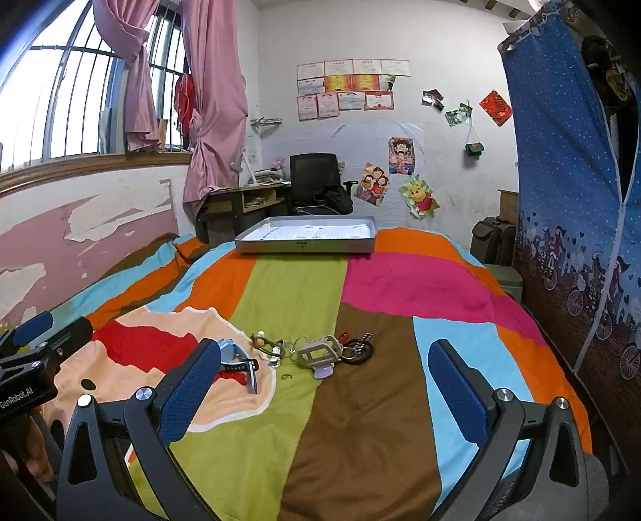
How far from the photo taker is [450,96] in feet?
5.645

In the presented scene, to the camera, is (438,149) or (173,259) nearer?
(173,259)

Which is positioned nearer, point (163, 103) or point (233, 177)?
point (163, 103)

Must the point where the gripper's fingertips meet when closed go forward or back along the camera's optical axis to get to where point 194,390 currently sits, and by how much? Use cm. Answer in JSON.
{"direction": "back", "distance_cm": 5.0}

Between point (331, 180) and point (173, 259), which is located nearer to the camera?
point (173, 259)

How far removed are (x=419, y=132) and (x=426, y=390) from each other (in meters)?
2.365

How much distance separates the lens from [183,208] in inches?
51.94

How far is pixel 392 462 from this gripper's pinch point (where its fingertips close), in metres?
0.182

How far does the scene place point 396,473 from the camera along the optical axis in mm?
173

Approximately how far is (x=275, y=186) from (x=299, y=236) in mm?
1261

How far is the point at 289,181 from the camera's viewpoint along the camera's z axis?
7.241 feet

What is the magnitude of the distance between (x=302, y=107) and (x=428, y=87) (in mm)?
1281

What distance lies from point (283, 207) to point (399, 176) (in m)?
1.157

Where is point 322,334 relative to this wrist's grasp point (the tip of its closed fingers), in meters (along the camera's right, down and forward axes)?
(0.000, 0.075, 0.291)

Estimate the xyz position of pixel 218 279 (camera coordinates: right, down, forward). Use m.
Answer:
(-0.242, 0.022, 0.543)

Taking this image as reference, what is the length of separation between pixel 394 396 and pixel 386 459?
9.2 centimetres

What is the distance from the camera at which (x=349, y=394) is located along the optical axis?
0.951ft

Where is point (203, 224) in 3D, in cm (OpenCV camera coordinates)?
(-76.3, -29.5, 143.7)

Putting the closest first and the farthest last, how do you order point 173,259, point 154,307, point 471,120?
point 154,307 → point 173,259 → point 471,120

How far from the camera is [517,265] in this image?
1025 mm

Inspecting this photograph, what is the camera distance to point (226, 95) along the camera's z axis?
1.422 meters

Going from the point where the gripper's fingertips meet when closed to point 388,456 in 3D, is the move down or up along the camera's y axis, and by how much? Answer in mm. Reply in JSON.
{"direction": "down", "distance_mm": 155}

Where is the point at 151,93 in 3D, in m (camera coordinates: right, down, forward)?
(-0.882, -0.915, 0.780)

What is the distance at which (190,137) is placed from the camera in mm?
1316

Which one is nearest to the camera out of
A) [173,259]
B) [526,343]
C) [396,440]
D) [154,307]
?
[396,440]

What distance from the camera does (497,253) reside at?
1.190 metres

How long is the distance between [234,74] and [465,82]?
7.160 ft
